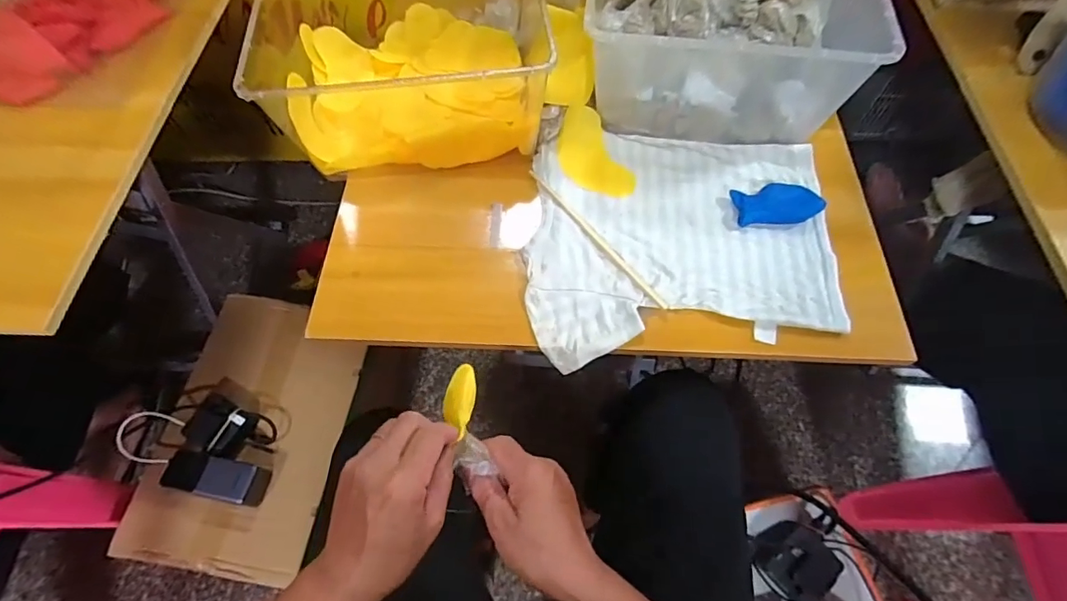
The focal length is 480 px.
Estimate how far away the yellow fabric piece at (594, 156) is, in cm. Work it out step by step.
Opposite edges: (569, 106), (623, 197)
Real size ≈ 12.6 cm
Apparent size = √((623 − 569)² + (197 − 106)²) = 106 px
Depth = focal length × real size / apparent size = 480 × 12.6 / 106 = 57.1 cm
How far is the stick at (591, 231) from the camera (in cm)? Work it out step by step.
Opposite edges: (531, 174), (667, 308)
Real size ≈ 20.7 cm
Apparent size = √((667 − 531)² + (308 − 174)²) = 191 px
Depth = focal length × real size / apparent size = 480 × 20.7 / 191 = 52.0 cm
